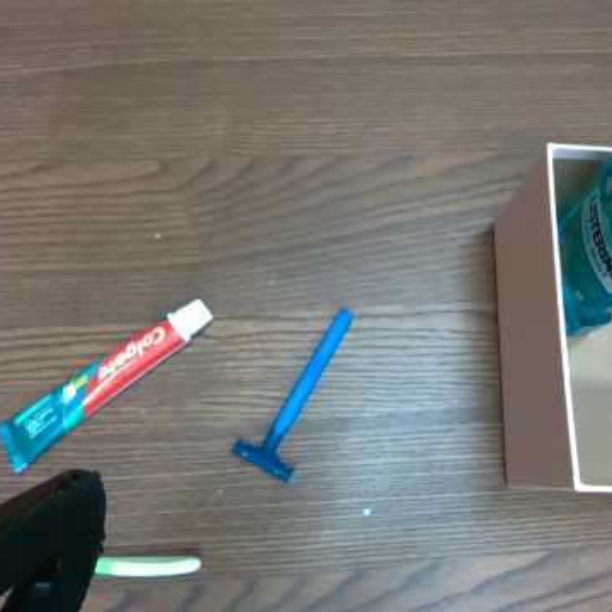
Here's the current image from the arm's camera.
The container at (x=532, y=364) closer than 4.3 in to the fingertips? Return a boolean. False
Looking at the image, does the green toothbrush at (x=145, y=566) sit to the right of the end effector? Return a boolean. False
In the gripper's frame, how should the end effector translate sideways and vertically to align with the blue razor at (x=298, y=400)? Left: 41 mm and down: 131 mm
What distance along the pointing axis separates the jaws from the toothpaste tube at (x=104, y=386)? 210 mm
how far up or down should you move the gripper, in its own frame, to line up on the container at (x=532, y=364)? Down: 94 mm
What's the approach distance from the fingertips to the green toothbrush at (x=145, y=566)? 146 mm
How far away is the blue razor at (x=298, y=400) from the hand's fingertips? 254 mm
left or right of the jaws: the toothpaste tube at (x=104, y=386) Left
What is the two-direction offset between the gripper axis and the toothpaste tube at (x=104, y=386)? Left: 159 mm and down: 120 mm
